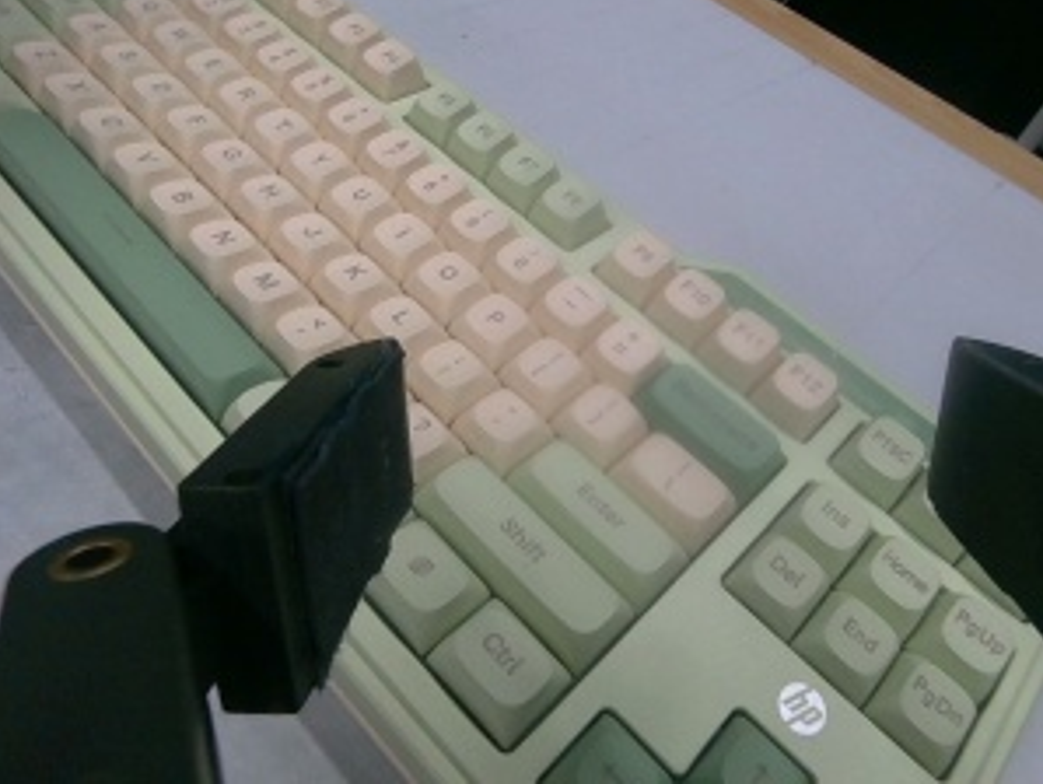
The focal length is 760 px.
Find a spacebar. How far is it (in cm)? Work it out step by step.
Location: (194, 334)
Opposite edges: (96, 280), (152, 233)
Apparent span = √((152 - 96)² + (280 - 233)²) = 73 px
Physical span ≈ 1.7 cm
Distance from the camera = focal length · physical span / apparent span = 760 · 1.7 / 73 = 17.7 cm
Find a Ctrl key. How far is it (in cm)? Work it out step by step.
Location: (495, 670)
Opposite edges: (458, 627), (536, 713)
Apparent span = √((536 - 458)² + (713 - 627)²) = 116 px
Physical span ≈ 2.1 cm
Distance from the camera = focal length · physical span / apparent span = 760 · 2.1 / 116 = 13.8 cm
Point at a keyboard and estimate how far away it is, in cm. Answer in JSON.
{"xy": [680, 600], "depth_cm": 16.3}
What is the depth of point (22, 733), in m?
0.047
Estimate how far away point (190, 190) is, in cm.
20.0
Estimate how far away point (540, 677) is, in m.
0.141
